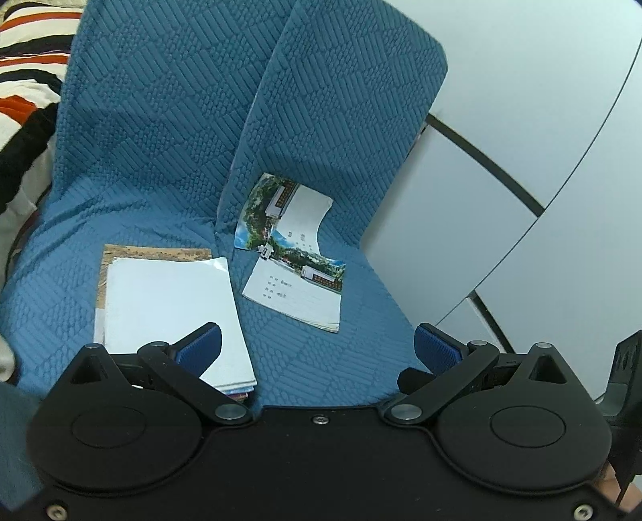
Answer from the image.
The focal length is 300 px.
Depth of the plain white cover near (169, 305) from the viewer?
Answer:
Depth: 35.0 cm.
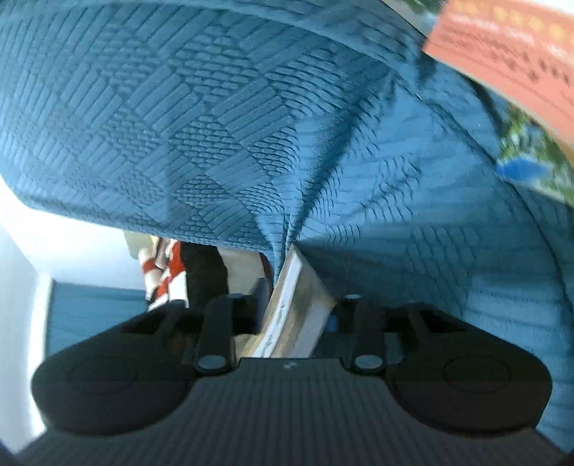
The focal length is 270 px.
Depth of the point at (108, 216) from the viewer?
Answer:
Depth: 31.8 cm.
